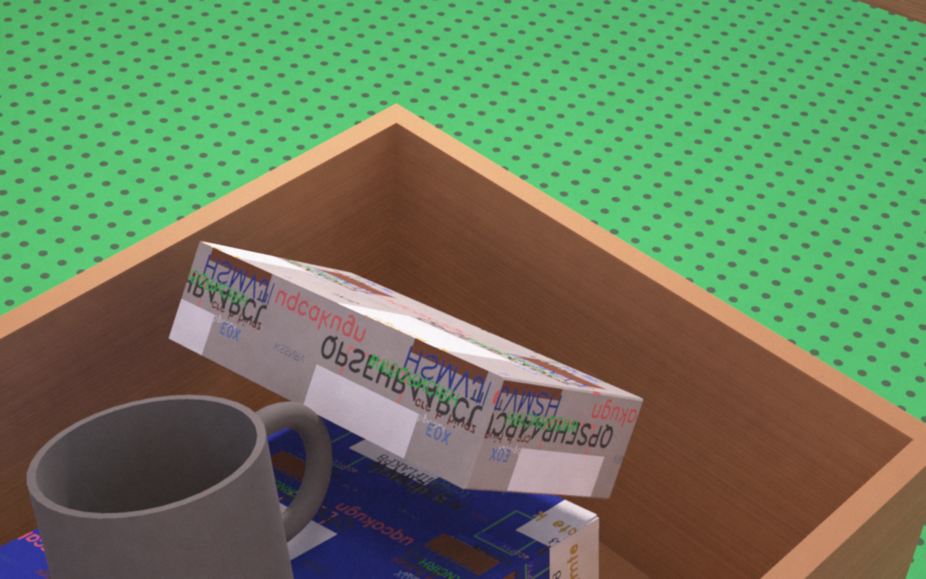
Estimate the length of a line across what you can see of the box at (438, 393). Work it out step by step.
Physical size ≈ 18.5 cm
Endpoints: (186, 285), (618, 471)
Size in the image = √((618 - 186)² + (471 - 285)²) = 470 px
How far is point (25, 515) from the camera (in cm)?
75.6
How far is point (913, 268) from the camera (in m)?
1.032
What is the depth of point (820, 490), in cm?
72.9
